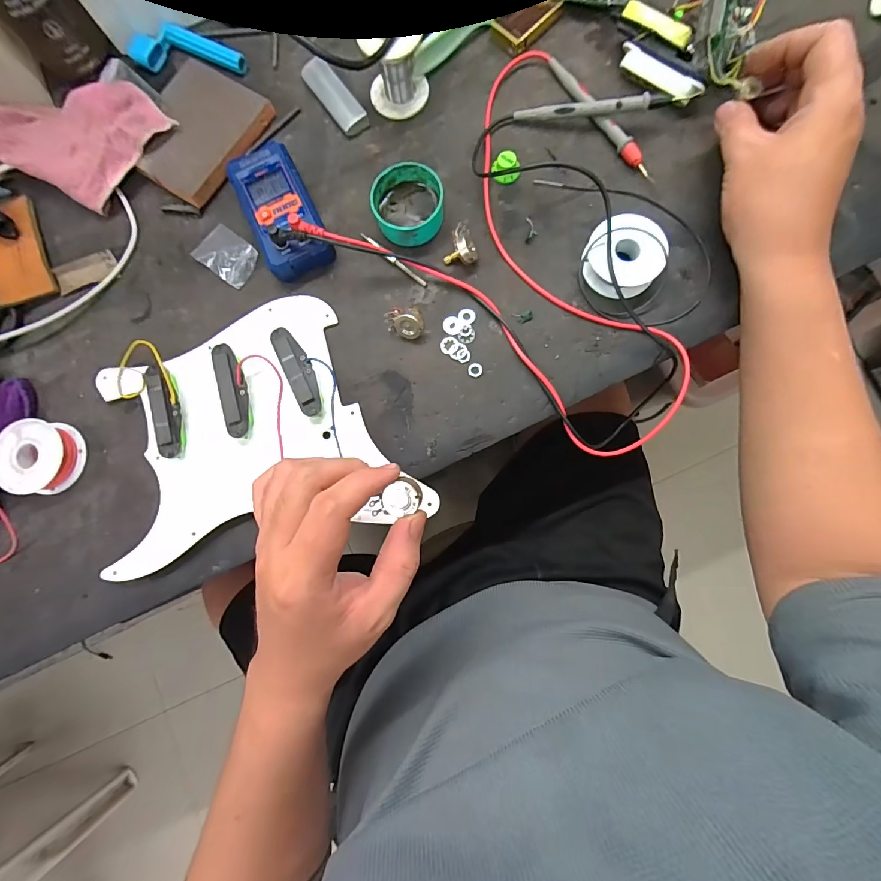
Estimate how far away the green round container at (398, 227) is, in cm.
34.4
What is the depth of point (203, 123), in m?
0.359
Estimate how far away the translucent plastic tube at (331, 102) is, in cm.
37.2
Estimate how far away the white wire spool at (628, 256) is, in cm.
32.7
